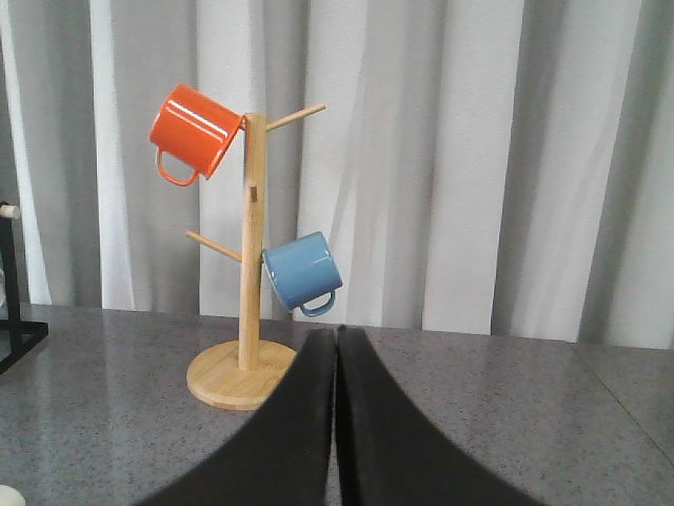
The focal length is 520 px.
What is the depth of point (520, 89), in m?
0.657
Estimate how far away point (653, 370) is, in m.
0.667
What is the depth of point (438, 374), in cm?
62.1
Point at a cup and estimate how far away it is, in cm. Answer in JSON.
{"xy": [300, 268], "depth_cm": 53.5}
